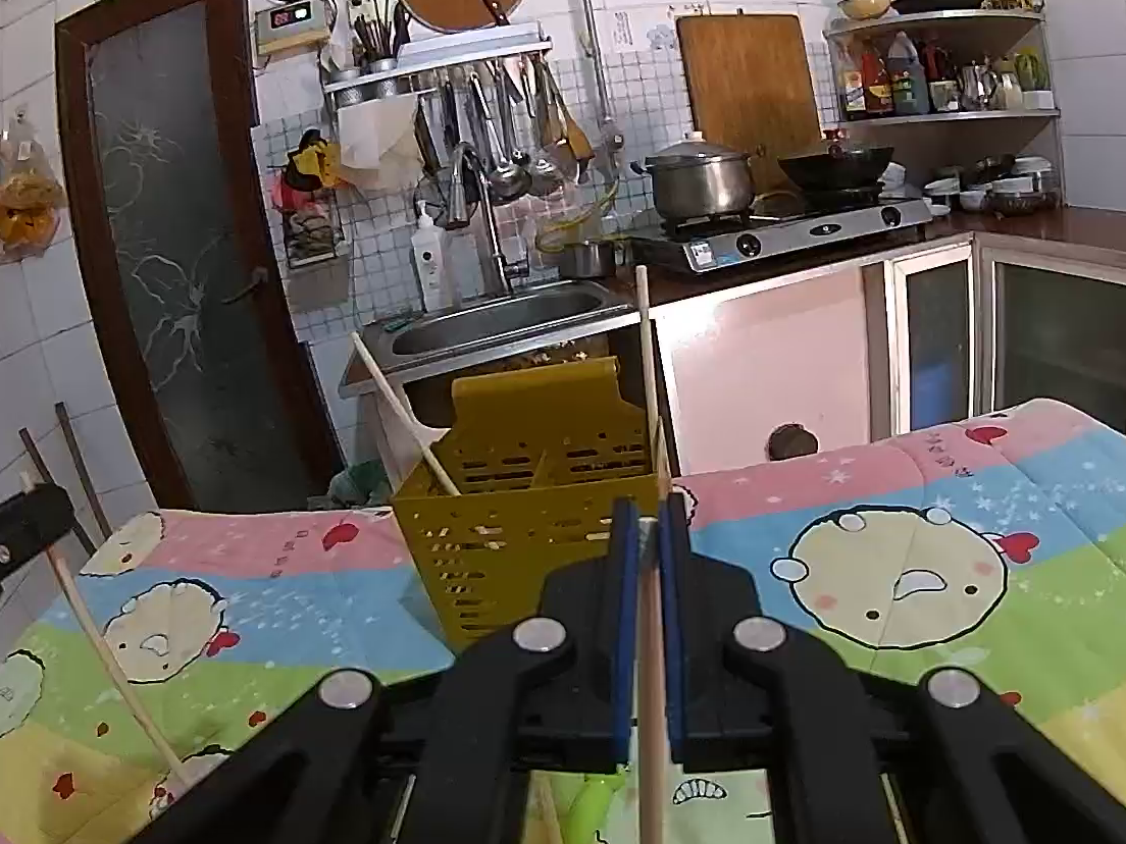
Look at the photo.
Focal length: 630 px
**Question:** If the wrist camera were rolled a full turn about its viewing axis before the shot, which side of the stick seen at (553,827) would the gas stove seen at (729,242) appear on, right or left?
**Answer:** Right

**Question:** Would it be wrong to deny that the gas stove seen at (729,242) is to the right of the stick seen at (553,827), from the camera's perspective?
**Answer:** Yes

